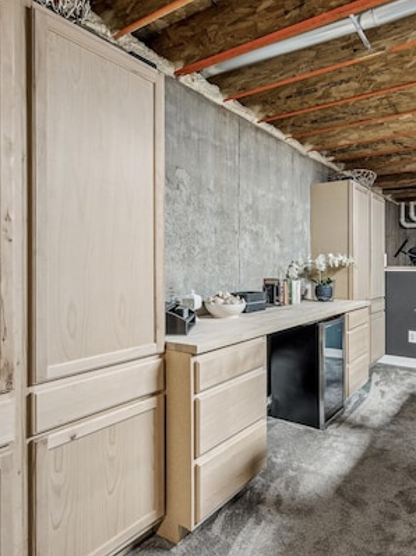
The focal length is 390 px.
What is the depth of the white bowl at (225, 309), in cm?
245.1
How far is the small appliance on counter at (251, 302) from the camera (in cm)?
276.0
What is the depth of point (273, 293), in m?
3.184
